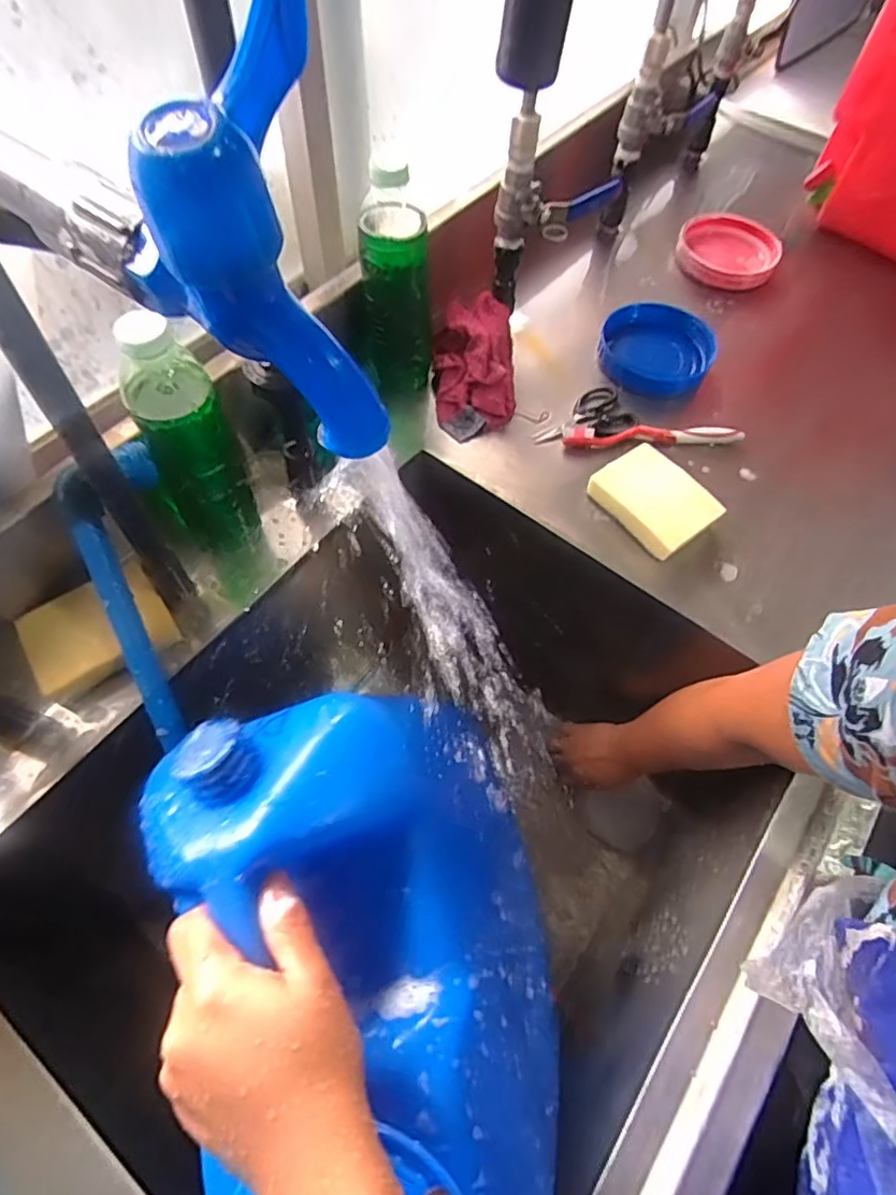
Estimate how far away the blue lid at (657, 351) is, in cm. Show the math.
Edges: (597, 351), (717, 351)
Real size ≈ 13.1 cm
Size in pixels = 717 - 597 = 120 px
Focal length ≈ 620 px
Distance = focal length · real size / size in pixels = 620 · 13.1 / 120 = 67.7 cm
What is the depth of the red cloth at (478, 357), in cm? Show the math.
Edges: (468, 298), (474, 437)
Real size ≈ 14.4 cm
Size in pixels = √((474 - 468)² + (437 - 298)²) = 139 px
Distance = focal length · real size / size in pixels = 620 · 14.4 / 139 = 64.2 cm
